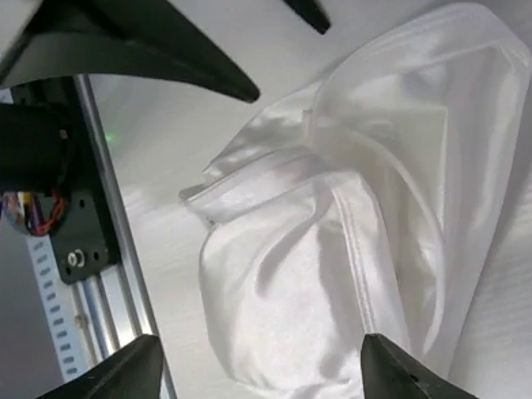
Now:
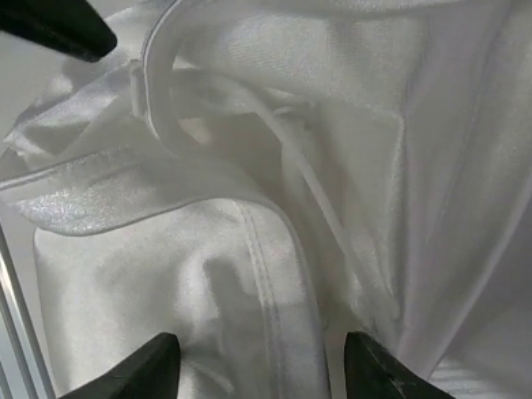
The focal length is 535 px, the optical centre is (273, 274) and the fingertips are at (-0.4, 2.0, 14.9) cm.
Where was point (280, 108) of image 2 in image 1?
[375, 137]
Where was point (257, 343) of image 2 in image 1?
[350, 284]
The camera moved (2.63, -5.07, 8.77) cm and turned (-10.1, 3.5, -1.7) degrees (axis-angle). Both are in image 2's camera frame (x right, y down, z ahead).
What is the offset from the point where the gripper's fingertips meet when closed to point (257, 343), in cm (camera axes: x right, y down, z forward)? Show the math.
Same point in image 1: (350, 284)
Lens distortion: small
Corrected for the turn = (350, 284) rotated by (10.1, -3.5, 1.7) degrees = (319, 191)
Parallax in y = 191 - 343 = -152 px
Pixels from centre = 191 - 274 = -83 px
Depth = (focal length * move down - pixels from centre * move ahead) / parallax = (535 * (-5.07) - (-83) * 8.77) / (-152) = (-2712.45 - (-727.91)) / (-152) = -1984.54 / (-152) = 13.1 cm
Right of the camera = (x - centre x) * depth / focal length = (257 - 273) * 13.1 / 535 = -0.4 cm
Down from the camera = (y - centre y) * depth / focal length = (343 - 274) * 13.1 / 535 = 1.7 cm
Offset = (right, down, depth) - fingertips = (-0.4, 1.7, 13.1) - (-0.4, 2.0, 14.9) = (0.0, -0.3, -1.8) cm
Would closing now pinch that exact spot? maybe
